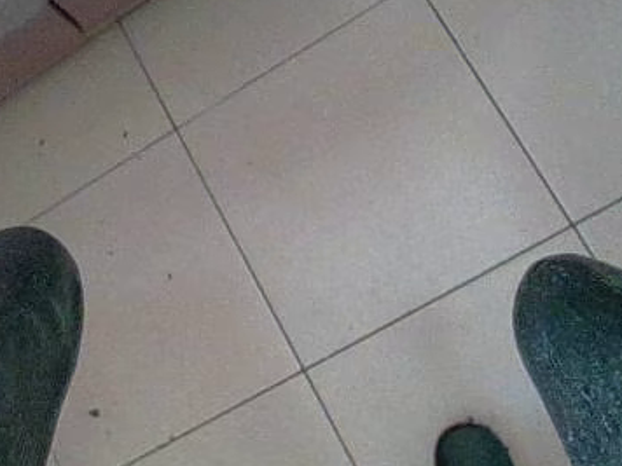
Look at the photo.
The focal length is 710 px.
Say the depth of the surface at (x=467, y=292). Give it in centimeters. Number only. 69
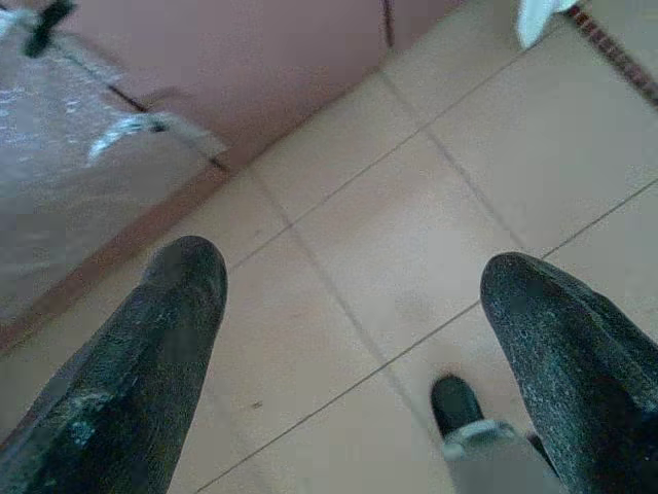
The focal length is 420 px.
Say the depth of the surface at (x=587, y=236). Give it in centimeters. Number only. 62
